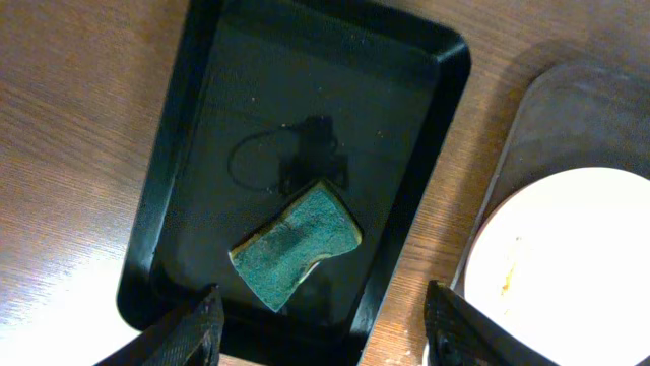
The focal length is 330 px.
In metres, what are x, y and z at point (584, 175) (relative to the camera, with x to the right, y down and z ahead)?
(0.203, -0.007, 0.256)

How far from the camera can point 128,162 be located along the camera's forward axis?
263 mm

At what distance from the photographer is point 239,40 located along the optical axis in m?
0.250

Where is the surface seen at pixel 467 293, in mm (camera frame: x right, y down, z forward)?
(122, 94, 282)

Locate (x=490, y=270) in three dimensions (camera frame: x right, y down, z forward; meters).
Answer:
(0.141, 0.075, 0.282)

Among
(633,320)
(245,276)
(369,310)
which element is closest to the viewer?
(245,276)

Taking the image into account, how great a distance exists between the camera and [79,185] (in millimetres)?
264

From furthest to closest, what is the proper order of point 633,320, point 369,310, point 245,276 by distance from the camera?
point 633,320, point 369,310, point 245,276

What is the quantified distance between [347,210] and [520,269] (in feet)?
0.537

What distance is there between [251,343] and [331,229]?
0.123 m

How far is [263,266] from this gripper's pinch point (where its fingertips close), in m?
0.160

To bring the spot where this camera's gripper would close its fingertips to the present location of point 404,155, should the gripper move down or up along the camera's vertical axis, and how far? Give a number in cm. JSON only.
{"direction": "up", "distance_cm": 5.7}

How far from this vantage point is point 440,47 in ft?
0.804

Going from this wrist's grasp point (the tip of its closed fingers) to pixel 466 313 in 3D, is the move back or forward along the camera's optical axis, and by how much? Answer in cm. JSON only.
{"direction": "back", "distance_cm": 2.3}

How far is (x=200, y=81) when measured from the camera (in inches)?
9.92

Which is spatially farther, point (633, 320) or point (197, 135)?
point (633, 320)

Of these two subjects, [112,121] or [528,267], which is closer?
[112,121]

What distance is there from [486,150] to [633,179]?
111 millimetres

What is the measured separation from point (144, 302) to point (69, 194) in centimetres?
10.7

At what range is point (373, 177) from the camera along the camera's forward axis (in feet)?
0.883

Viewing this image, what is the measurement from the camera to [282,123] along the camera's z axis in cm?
26.1

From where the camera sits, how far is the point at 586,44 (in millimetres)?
260

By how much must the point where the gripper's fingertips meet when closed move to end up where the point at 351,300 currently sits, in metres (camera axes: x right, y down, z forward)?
(0.023, 0.067, 0.190)

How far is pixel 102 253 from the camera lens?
0.274 metres

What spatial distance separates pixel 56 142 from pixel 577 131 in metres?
0.421

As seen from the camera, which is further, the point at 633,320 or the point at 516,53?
the point at 633,320

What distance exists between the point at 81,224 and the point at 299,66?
0.720ft
